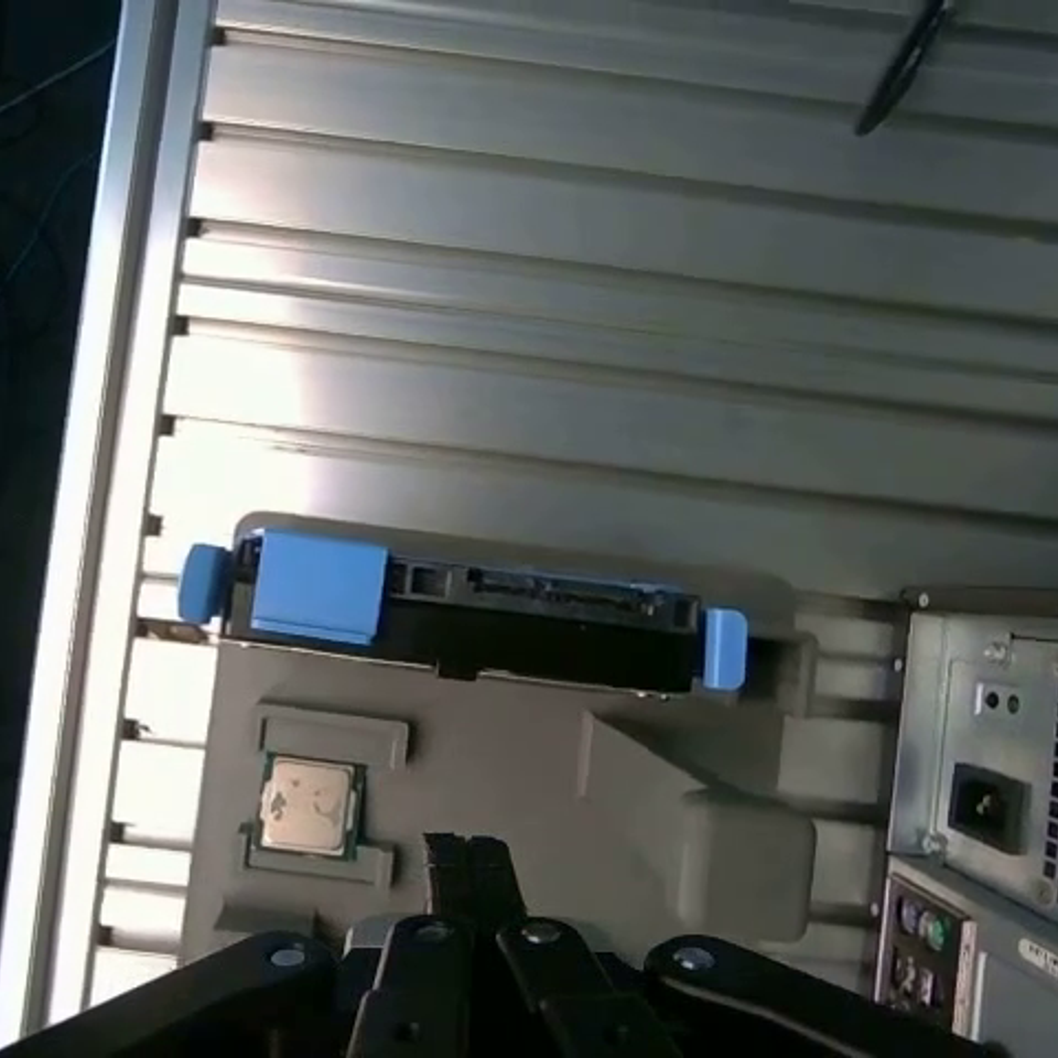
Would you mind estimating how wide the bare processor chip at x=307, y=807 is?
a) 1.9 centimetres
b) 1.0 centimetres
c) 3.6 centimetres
c
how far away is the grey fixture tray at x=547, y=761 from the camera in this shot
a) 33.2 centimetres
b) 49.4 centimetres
a
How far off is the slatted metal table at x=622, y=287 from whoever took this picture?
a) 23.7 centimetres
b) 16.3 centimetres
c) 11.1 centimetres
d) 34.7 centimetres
d
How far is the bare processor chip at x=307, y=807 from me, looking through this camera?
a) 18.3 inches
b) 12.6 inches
b
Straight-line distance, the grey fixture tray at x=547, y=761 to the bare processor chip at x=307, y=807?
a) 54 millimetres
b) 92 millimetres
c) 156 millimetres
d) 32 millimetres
b
